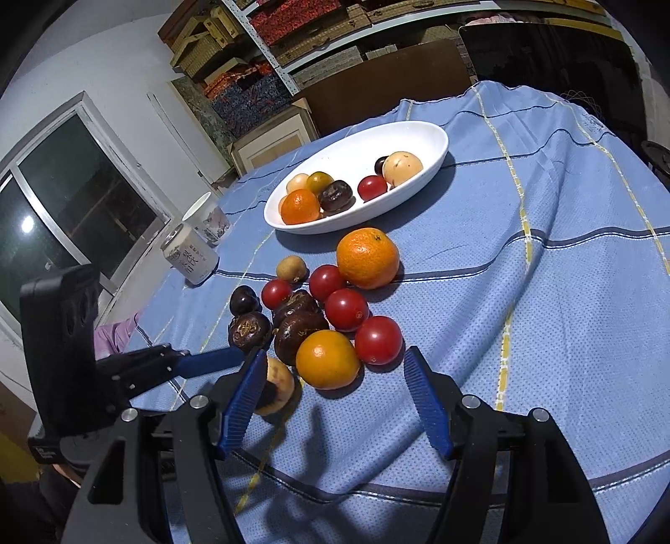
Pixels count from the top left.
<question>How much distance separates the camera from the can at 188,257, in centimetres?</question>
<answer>34.3 cm.</answer>
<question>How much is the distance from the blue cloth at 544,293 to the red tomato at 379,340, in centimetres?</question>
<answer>11.3 cm.</answer>
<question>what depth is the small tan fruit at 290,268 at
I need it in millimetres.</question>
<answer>236 mm.</answer>
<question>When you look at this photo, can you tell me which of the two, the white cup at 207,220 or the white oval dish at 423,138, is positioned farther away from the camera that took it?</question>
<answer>The white cup.</answer>
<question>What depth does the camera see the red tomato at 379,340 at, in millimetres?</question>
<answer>145 mm.</answer>
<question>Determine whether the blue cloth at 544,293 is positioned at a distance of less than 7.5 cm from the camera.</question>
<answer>Nope.</answer>
